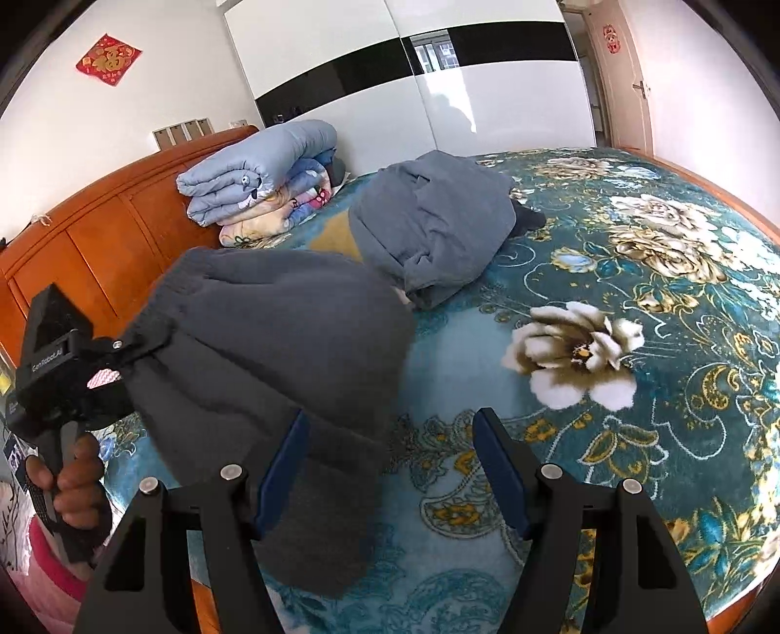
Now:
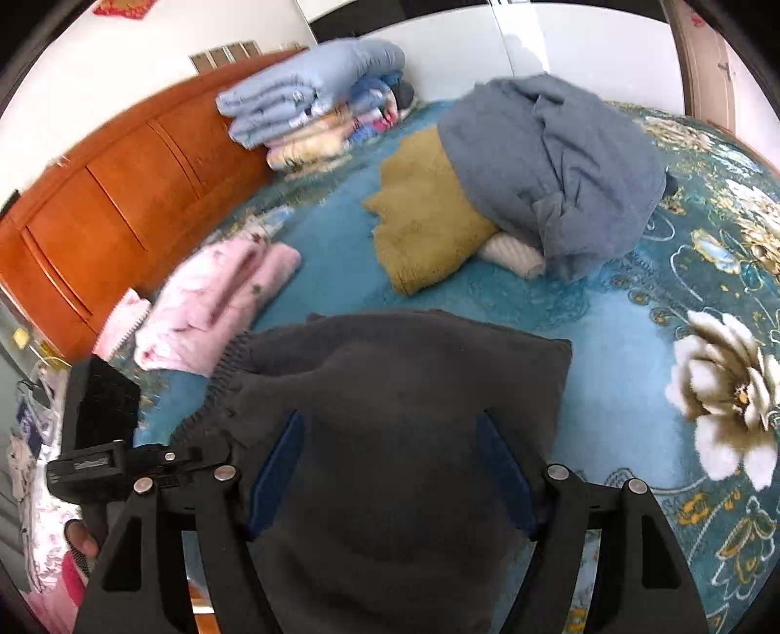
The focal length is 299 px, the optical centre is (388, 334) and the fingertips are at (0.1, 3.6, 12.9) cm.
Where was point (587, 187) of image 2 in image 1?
[438, 240]
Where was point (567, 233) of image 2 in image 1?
[417, 275]
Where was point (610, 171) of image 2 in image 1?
[455, 226]
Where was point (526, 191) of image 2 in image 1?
[403, 251]
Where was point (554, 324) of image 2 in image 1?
[421, 337]
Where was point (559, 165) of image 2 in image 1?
[424, 227]
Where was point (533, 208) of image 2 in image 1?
[403, 263]
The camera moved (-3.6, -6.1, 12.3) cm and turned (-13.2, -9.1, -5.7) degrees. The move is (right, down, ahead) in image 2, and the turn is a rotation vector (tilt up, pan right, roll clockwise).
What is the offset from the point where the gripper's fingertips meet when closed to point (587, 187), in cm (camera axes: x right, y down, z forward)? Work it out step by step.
In image 1: (438, 240)
Lens distortion: too large to triangulate
Depth by eye ≈ 19.2 cm
Right of the camera ≈ 17.1 cm
Down from the camera ≈ -12.7 cm
From the fingertips = (right, down, depth) − fingertips = (17.1, -12.7, 19.2) − (0.1, 3.6, 12.9) = (17.0, -16.3, 6.3) cm
Is that point where the fingertips would close? no
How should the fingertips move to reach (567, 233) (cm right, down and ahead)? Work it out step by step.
In image 1: (417, 275)
Lens distortion: too large to triangulate
Depth by eye ≈ 17.8 cm
Right of the camera ≈ 12.9 cm
Down from the camera ≈ -7.2 cm
From the fingertips = (right, down, depth) − fingertips = (12.9, -7.2, 17.8) − (0.1, 3.6, 12.9) = (12.8, -10.8, 4.9) cm
Is that point where the fingertips would close? no
